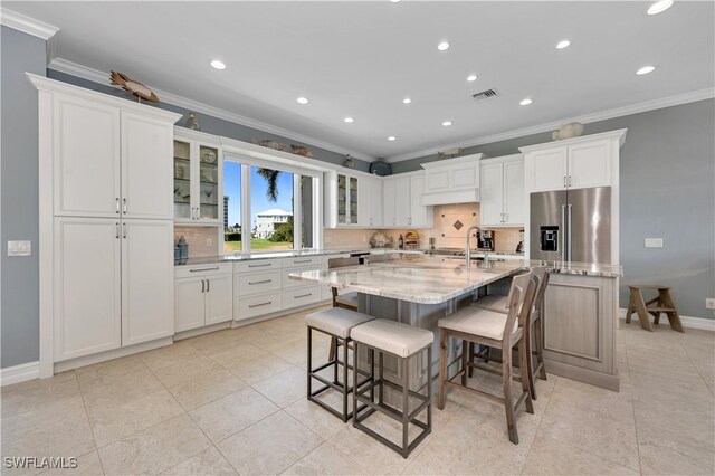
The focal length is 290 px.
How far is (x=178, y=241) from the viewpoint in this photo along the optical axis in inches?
144

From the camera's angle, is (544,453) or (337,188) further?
(337,188)

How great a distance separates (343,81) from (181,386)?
10.9 ft

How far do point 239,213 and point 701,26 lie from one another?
17.4 feet

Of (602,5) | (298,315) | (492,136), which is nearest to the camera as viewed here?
(602,5)

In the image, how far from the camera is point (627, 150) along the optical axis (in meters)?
4.07

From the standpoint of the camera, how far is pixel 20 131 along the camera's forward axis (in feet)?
7.79

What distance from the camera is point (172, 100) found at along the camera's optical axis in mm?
3637

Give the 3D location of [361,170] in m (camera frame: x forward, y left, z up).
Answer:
(6.50, -0.09, 1.50)

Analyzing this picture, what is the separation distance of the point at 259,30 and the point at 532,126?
4.26 meters

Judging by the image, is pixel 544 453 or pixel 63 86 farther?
pixel 63 86

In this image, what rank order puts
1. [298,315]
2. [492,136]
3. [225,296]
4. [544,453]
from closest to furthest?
[544,453]
[225,296]
[298,315]
[492,136]

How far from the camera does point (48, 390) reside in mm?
2230

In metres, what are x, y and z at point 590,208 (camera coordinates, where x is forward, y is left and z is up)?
(3.71, -2.96, 0.38)

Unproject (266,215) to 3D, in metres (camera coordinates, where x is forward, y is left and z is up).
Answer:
(4.88, 1.52, 0.38)

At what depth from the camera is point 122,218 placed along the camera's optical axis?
9.19ft

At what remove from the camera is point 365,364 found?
2203 mm

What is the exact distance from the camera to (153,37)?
254 cm

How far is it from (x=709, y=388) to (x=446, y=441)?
2.27 m

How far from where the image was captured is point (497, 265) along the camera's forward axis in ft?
8.90

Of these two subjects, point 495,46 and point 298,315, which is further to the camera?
point 298,315

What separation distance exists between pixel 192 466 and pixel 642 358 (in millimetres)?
3831

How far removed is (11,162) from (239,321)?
2.53 metres
